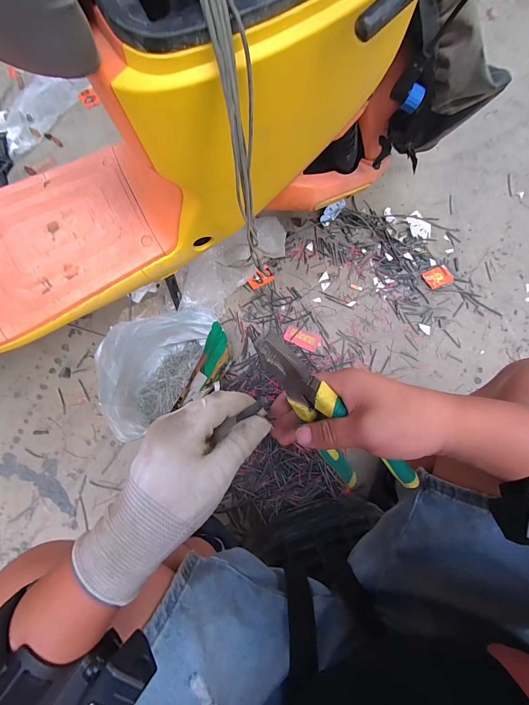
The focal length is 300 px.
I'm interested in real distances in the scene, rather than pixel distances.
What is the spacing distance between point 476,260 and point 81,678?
1.075 meters

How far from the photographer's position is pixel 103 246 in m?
0.557

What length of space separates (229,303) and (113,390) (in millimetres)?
371

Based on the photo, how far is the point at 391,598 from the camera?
36.2 centimetres

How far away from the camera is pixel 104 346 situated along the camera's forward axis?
0.525 meters

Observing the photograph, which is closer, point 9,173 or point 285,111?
point 285,111

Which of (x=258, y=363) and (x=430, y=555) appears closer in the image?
(x=430, y=555)

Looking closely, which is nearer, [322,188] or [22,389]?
[322,188]

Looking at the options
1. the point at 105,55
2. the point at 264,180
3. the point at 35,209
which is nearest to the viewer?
the point at 105,55

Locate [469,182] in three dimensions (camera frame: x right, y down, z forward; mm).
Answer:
(615, -509, 892)

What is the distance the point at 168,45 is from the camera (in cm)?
25.0

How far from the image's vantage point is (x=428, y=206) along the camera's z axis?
86.8 cm

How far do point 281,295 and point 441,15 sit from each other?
54.5 cm

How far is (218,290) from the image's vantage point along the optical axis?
0.790 metres

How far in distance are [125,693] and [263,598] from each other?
232 mm

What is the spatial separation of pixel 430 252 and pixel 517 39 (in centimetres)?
90.1

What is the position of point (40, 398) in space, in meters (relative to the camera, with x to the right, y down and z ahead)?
(-0.573, 0.118, 0.758)

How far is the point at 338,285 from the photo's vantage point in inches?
32.25

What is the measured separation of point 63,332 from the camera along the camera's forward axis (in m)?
0.795

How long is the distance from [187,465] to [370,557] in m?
0.351

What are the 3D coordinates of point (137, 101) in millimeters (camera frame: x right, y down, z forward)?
(-124, -245, 290)

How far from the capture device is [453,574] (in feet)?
1.072

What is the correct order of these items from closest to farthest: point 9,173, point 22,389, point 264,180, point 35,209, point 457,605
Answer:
point 457,605, point 264,180, point 35,209, point 22,389, point 9,173
